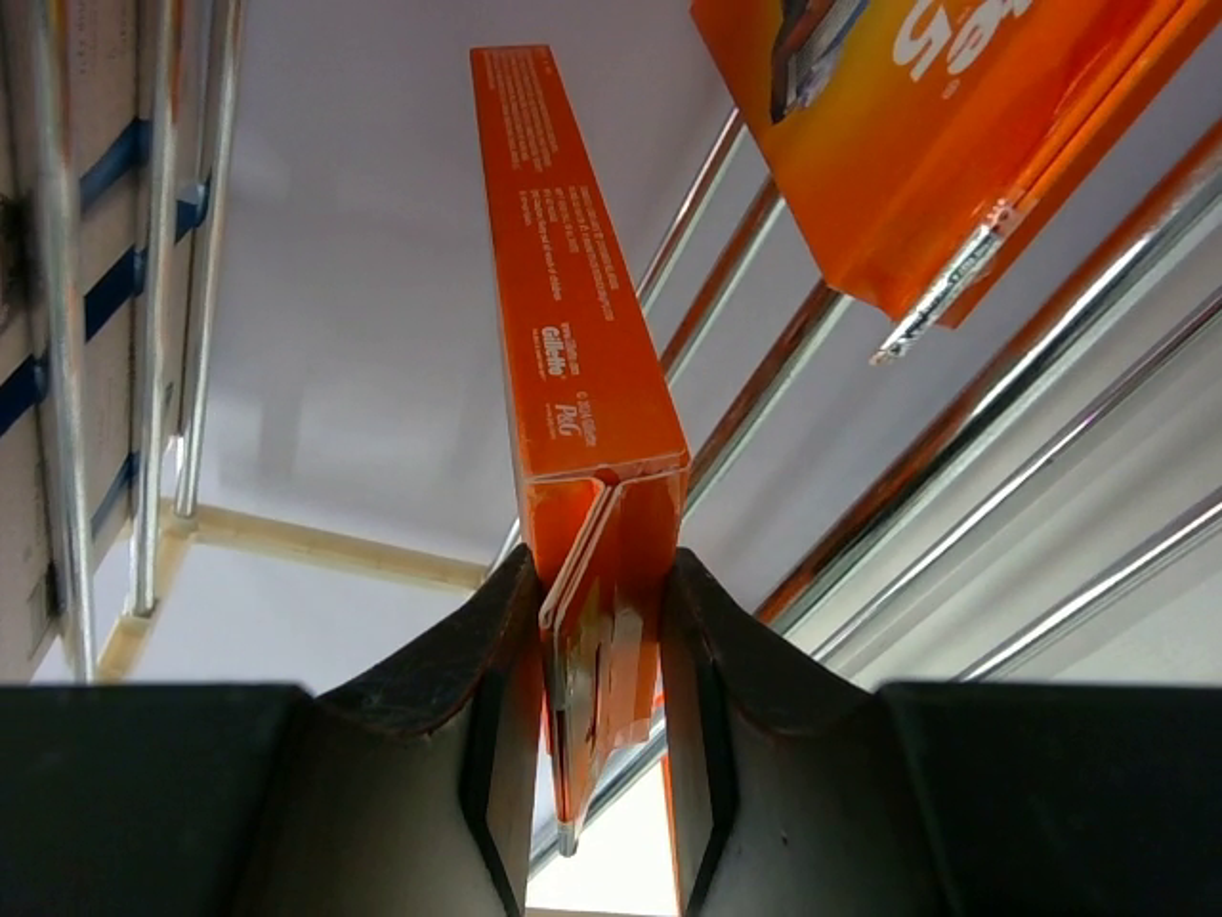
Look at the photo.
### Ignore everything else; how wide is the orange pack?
25mm

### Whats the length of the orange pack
159mm

